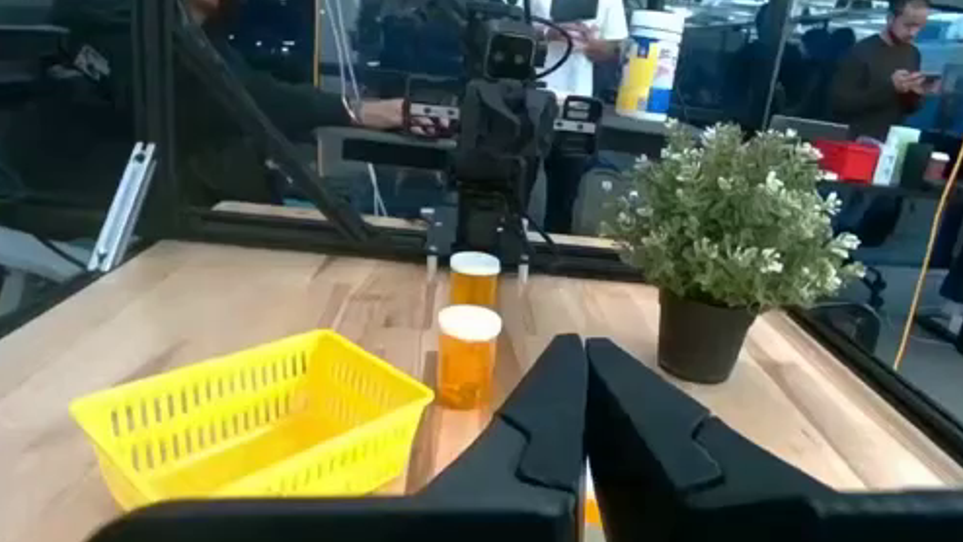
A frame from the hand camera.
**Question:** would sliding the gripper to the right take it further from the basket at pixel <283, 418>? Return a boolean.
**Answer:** true

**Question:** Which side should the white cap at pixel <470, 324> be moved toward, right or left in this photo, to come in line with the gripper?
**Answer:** right

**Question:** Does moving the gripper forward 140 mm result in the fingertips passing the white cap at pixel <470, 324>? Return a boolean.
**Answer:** false

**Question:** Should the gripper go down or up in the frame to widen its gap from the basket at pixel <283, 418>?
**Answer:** up

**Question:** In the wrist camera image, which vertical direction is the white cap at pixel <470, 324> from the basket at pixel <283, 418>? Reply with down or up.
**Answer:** up

